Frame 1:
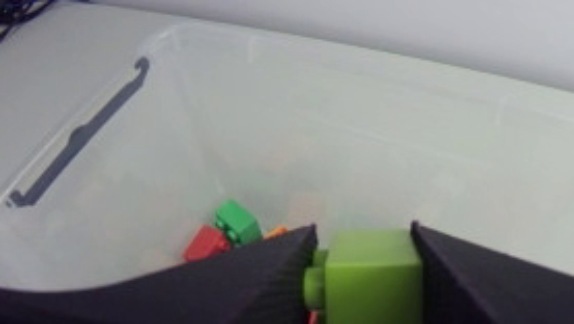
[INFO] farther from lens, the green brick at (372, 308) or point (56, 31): Point (56, 31)
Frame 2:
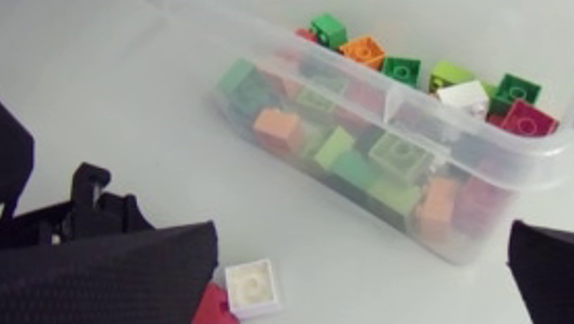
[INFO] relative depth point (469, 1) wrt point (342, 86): 125 millimetres
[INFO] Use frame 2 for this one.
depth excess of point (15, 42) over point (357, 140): 344 millimetres
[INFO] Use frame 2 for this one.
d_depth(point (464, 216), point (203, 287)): 132 millimetres
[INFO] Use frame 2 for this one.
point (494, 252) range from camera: 299 millimetres
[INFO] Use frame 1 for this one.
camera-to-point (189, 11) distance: 648 millimetres
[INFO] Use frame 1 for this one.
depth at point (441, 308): 71 millimetres
